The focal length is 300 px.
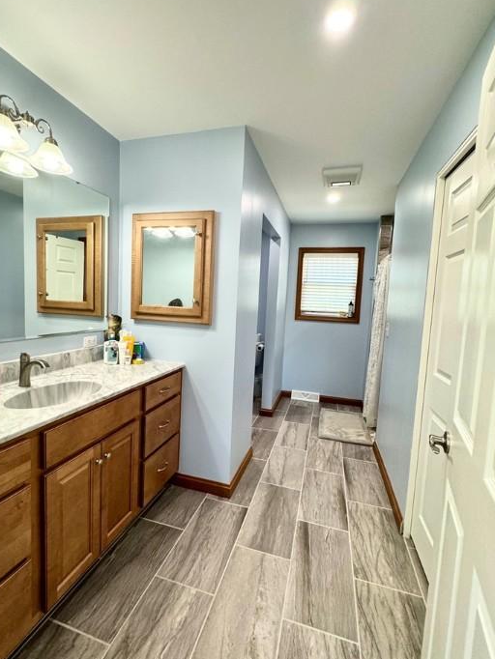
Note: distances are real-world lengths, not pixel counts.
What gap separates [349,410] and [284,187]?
9.49 ft

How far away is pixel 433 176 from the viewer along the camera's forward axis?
1.71 m

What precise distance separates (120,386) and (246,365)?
41.8 inches

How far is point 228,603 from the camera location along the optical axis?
4.53 ft

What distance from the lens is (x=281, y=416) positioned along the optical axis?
3.67 m

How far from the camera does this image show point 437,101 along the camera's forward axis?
1.61m

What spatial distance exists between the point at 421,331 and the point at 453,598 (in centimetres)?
128

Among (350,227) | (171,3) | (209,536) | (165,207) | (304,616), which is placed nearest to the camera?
(171,3)

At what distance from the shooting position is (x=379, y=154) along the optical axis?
2.20 m

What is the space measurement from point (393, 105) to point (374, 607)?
257 cm

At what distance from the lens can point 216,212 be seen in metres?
1.97

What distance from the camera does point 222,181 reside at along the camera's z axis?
6.39 ft

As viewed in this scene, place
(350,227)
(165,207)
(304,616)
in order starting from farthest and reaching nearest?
(350,227)
(165,207)
(304,616)

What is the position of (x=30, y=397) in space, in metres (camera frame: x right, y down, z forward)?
(-1.10, 0.34, 1.46)

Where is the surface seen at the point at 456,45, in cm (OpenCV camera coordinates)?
(89, -121, 127)

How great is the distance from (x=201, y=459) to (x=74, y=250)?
5.51 feet

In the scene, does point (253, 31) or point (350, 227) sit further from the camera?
point (350, 227)

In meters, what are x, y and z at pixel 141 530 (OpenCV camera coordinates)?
(-0.64, 1.20, 1.76)

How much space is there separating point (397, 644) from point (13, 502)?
161 cm

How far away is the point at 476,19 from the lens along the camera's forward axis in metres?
1.15

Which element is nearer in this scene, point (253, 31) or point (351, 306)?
point (253, 31)

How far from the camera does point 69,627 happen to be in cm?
123

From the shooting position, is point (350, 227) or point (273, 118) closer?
point (273, 118)
